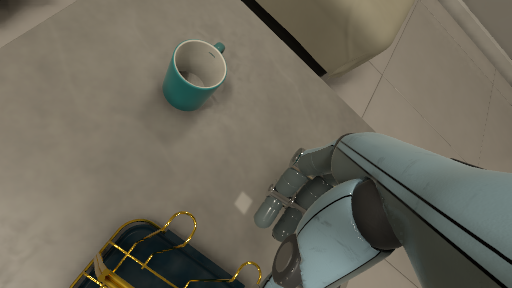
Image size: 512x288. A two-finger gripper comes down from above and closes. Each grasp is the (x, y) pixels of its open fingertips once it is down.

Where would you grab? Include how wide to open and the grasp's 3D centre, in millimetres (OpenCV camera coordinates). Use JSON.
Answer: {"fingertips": [[168, 57], [220, 89]], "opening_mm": 90, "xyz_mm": [-92, -106, 448]}

